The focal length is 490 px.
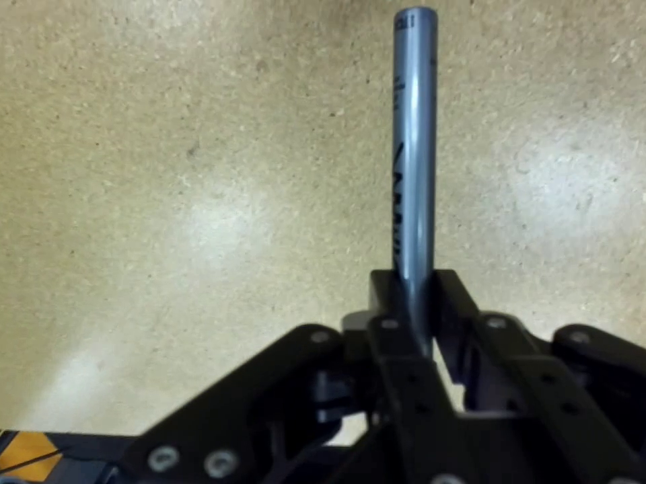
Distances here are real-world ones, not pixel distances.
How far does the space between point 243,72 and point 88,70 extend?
0.101 metres

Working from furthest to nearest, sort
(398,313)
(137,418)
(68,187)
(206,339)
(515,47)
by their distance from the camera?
(137,418) → (206,339) → (68,187) → (515,47) → (398,313)

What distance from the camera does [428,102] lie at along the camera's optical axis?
145 millimetres

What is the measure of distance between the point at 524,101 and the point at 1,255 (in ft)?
1.387

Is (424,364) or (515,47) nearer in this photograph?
(424,364)

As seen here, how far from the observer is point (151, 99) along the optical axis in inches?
12.10

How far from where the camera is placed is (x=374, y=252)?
0.334m

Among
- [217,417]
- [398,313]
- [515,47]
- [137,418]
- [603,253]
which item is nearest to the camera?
[217,417]

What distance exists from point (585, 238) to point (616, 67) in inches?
3.94

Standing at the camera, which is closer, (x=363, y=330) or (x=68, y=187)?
(x=363, y=330)

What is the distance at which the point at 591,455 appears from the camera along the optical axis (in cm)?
7.5

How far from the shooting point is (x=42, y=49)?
30.6 cm

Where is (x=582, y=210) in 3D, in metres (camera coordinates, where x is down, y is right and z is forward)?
(-0.019, 0.150, 0.285)

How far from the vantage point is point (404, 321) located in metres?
0.128

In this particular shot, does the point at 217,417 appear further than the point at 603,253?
No

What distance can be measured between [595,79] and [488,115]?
0.052 meters

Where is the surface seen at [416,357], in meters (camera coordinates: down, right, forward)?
(0.025, 0.020, 0.105)

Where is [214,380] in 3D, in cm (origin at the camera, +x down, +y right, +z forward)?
(12.7, -9.9, 45.5)

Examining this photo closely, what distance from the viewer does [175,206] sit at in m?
0.350

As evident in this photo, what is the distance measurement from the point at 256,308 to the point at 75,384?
25.3cm

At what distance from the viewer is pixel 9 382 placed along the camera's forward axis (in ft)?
1.769

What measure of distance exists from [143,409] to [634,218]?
1.532ft

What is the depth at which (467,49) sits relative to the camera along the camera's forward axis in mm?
251
